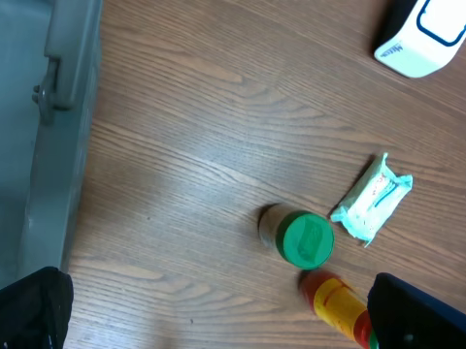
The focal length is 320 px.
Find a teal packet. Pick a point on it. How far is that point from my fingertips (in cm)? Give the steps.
Where the fingertips would meet: at (214, 286), depth ≈ 9.5 cm
Teal packet: at (366, 207), depth ≈ 44.2 cm
Forward = object depth - fingertip depth = 44.2 - 9.5 = 34.7 cm
Right of the fingertips ≈ 21.0 cm
Down from the fingertips ≈ 1.2 cm
Total distance = √(forward² + right² + down²) = √(34.7² + 21.0² + 1.2²) = 40.6 cm
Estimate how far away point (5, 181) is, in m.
0.37
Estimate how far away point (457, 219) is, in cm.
51.5
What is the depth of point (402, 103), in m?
0.48
